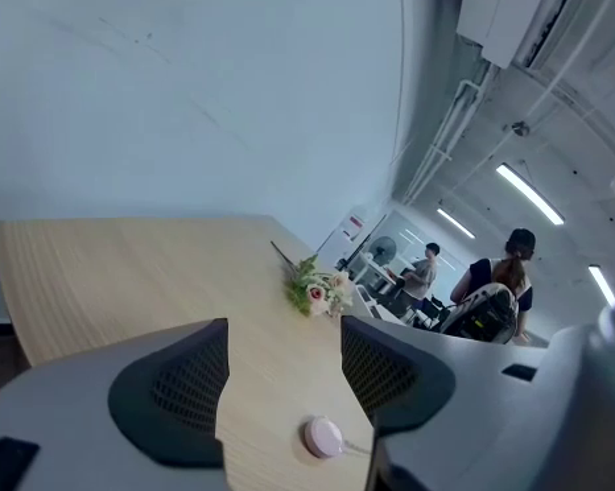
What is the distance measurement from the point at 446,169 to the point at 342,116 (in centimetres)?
451.4

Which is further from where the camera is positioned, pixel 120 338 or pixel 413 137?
pixel 413 137

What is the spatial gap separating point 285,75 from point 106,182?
656 mm

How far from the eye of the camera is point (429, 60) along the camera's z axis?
4.479 ft

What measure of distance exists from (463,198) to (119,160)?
5.978 m

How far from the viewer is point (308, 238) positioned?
81.02 inches

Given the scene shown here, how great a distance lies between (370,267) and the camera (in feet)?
11.202

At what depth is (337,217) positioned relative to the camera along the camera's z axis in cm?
242.5

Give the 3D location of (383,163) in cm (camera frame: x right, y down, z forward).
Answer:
(101.5, -105.6, 241.9)

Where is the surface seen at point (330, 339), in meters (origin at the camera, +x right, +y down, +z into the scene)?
(0.051, 0.203, 0.416)

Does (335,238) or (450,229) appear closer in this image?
(335,238)

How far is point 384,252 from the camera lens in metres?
4.479

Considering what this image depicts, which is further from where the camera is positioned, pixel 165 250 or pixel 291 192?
pixel 291 192

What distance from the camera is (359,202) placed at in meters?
2.864

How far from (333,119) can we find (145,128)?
0.903 metres

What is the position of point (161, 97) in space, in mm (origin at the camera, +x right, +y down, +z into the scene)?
(-344, -350, 321)

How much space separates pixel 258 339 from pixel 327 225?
6.927ft

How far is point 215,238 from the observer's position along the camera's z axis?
0.428m

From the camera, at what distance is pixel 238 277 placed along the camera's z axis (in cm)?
36.9

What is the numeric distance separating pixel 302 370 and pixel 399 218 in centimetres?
511.9

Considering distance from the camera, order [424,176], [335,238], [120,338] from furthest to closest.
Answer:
[424,176] > [335,238] > [120,338]

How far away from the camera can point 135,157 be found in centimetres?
37.1

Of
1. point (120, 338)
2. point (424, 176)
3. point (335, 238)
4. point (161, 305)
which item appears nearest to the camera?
point (120, 338)
